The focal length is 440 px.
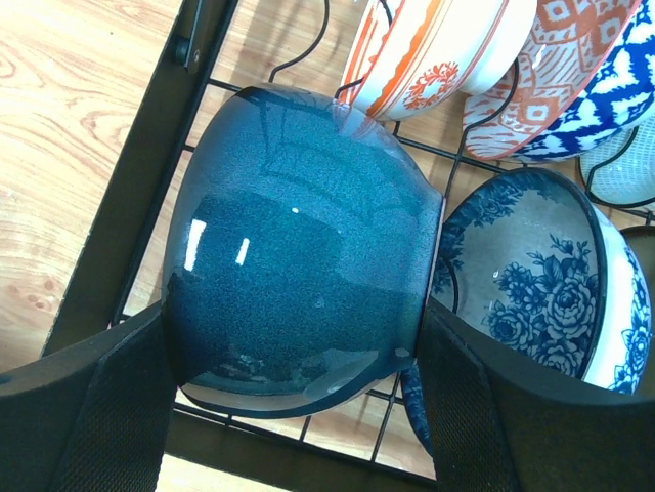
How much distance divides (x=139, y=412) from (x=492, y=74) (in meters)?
0.18

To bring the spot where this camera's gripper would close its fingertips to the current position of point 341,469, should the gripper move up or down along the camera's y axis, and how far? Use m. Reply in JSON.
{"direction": "down", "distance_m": 0.098}

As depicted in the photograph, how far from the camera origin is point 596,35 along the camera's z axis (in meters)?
0.15

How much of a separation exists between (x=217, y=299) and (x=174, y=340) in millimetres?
19

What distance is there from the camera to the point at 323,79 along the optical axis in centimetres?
25.6

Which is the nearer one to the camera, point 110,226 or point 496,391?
point 496,391

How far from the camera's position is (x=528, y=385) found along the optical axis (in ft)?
0.24

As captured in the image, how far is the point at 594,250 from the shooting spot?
138mm

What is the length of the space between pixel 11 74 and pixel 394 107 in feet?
0.73

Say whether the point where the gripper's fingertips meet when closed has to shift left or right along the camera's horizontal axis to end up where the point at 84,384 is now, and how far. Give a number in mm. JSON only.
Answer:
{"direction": "left", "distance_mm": 36}

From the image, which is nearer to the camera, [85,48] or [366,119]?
[366,119]

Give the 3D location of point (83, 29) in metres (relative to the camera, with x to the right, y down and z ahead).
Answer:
(-0.143, -0.126, 0.251)

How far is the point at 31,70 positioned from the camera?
0.809ft

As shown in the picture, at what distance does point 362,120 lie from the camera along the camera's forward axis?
0.425 feet

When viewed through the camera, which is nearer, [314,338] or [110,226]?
[314,338]

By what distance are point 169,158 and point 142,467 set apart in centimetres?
13.4

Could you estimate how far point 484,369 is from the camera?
84mm

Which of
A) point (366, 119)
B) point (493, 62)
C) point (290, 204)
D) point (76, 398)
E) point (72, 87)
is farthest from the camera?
point (72, 87)

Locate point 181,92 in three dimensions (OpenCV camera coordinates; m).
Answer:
(-0.065, -0.068, 0.195)

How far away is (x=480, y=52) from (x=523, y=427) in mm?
147

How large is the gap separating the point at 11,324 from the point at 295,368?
20.1 centimetres

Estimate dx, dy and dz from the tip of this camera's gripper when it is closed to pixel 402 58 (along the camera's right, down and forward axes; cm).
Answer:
(3.6, -8.6, 0.9)

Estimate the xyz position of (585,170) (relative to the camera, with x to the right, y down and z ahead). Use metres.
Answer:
(0.139, -0.040, 0.237)

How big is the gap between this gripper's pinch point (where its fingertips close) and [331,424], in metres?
0.12

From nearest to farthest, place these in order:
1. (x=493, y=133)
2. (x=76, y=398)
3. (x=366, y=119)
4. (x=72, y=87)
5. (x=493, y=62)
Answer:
(x=76, y=398)
(x=366, y=119)
(x=493, y=62)
(x=493, y=133)
(x=72, y=87)

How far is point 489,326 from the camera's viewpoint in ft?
0.54

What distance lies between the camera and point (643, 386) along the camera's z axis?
0.484 feet
